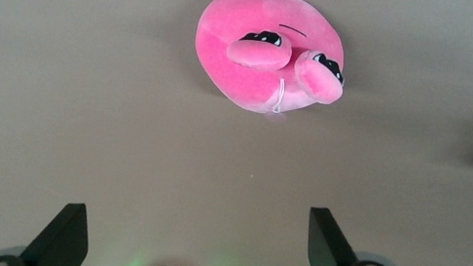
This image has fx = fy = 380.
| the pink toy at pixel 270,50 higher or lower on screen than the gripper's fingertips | higher |
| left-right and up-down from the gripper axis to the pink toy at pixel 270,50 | right: 5.7 cm, then up: 8.1 cm |
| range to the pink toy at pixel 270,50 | 36.4 cm |
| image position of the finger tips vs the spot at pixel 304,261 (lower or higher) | higher |
